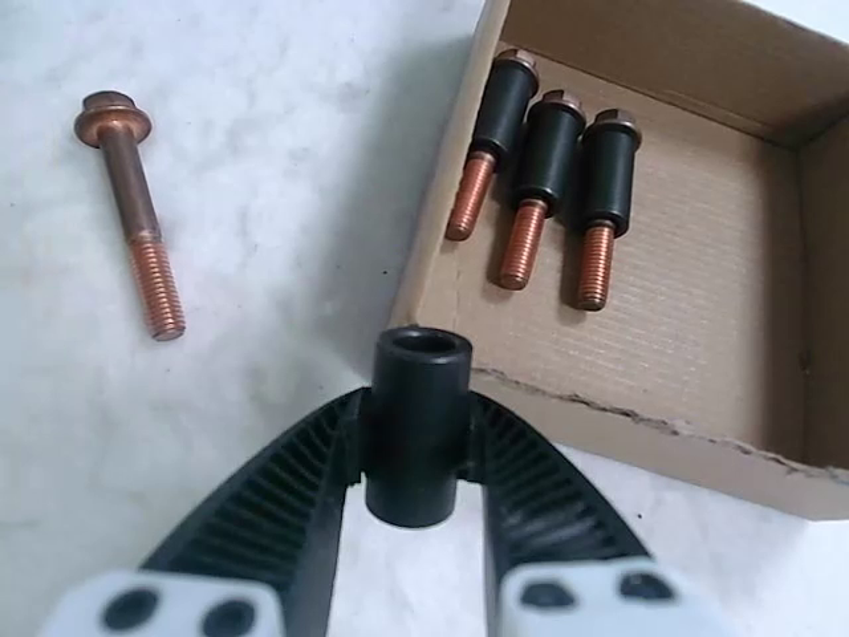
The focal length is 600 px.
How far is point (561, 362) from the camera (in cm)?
19.0
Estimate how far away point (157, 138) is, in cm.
18.7
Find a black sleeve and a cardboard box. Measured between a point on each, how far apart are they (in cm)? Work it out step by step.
Black sleeve: pixel (421, 385), depth ≈ 11.5 cm
Cardboard box: pixel (743, 293), depth ≈ 21.6 cm
Gap across the image ≈ 11.5 cm
Depth gap = 21.6 - 11.5 = 10.1 cm
Distance = √(gap across the image² + depth gap²) = √(11.5² + 10.1²) = 15.3 cm
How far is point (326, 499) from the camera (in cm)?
9.9
